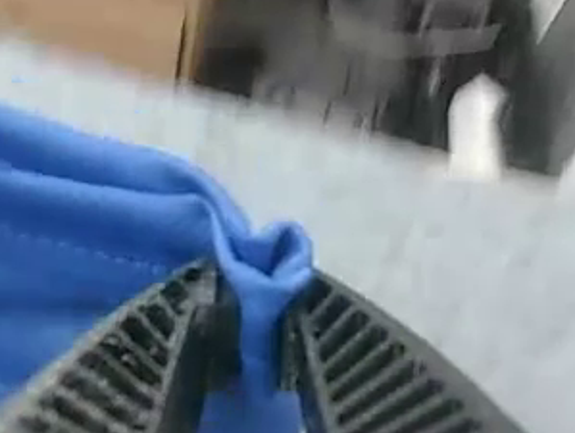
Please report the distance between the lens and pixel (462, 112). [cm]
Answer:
Approximately 140.6 centimeters.
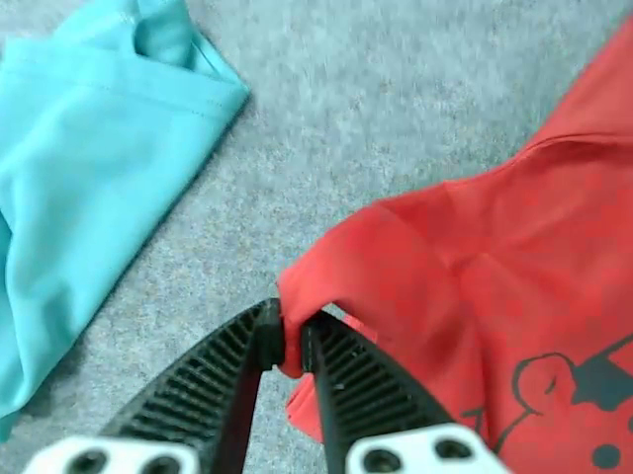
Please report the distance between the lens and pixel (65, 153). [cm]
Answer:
Approximately 19.8 centimeters.
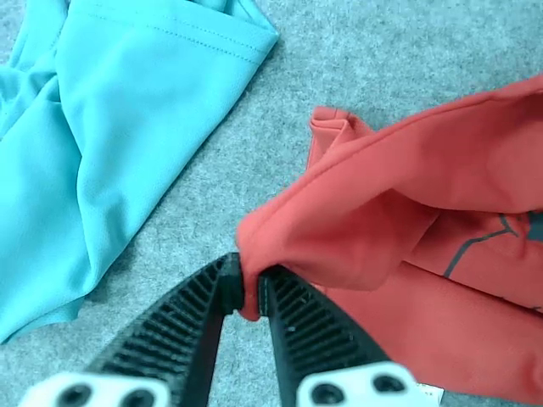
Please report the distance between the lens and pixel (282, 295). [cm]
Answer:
Approximately 10.7 centimeters.
